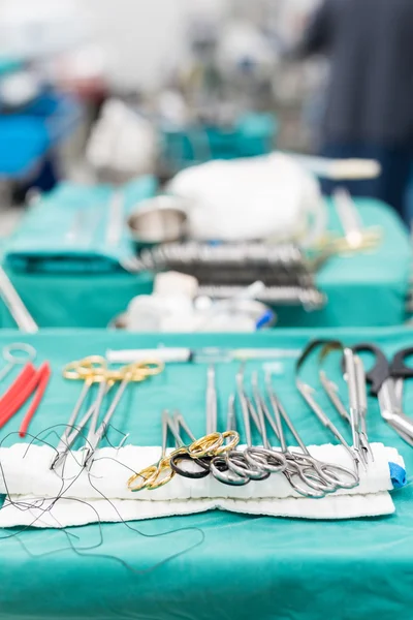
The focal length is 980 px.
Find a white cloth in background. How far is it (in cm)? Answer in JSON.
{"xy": [253, 200], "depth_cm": 168.2}
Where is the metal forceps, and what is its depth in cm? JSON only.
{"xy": [323, 415], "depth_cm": 116.7}
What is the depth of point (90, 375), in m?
1.255
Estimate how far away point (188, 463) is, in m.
1.052
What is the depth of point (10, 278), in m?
1.587
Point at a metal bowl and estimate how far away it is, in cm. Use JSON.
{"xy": [158, 220], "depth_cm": 171.3}
